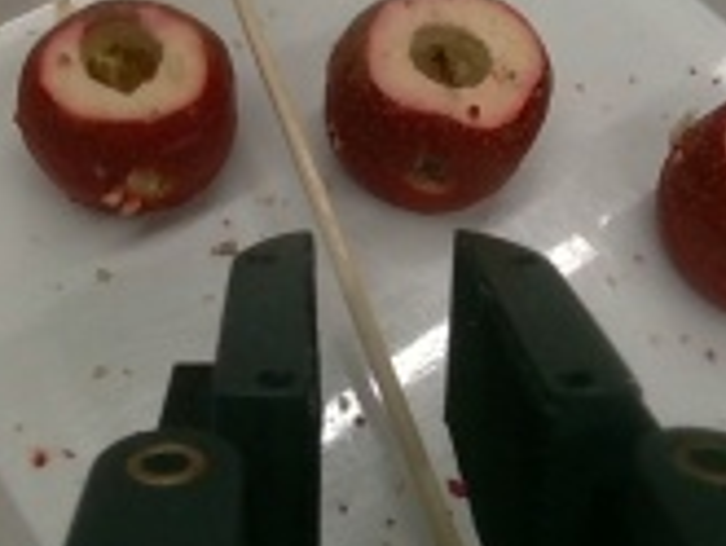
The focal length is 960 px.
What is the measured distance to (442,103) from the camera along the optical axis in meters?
0.122

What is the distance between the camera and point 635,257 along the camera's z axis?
0.456ft

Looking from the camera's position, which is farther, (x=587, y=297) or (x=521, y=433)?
(x=587, y=297)

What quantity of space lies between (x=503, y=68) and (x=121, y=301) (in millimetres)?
59

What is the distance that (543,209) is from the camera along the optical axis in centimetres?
14.1

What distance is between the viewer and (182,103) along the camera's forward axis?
0.118m

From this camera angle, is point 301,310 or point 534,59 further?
point 534,59

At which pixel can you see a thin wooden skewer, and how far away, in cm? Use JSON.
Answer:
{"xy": [301, 173], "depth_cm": 13.6}

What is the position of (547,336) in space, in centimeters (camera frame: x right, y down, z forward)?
(1.4, 0.5, 7.7)

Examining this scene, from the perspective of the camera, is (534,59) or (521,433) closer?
(521,433)

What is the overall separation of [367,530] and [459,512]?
0.038 ft

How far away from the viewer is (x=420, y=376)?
12.5 cm

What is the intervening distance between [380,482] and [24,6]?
3.55 inches

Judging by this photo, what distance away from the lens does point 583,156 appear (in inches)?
5.76

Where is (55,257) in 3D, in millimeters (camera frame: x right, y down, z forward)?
(-42, -2, 126)

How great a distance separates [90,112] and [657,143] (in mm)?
85

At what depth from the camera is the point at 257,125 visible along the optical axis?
140 millimetres

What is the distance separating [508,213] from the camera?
0.140m
